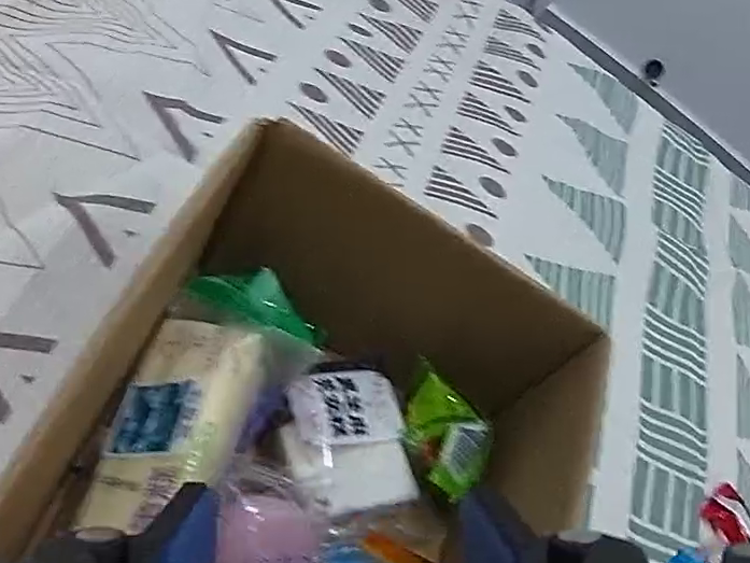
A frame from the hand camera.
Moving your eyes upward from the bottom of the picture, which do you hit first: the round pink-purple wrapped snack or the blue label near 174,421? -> The round pink-purple wrapped snack
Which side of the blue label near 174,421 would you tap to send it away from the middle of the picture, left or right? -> Right
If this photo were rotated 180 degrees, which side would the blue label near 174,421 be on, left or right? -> Right
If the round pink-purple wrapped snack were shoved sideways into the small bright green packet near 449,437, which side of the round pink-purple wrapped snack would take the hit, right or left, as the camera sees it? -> Right
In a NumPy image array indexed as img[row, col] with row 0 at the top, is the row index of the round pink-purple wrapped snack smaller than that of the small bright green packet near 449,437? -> No
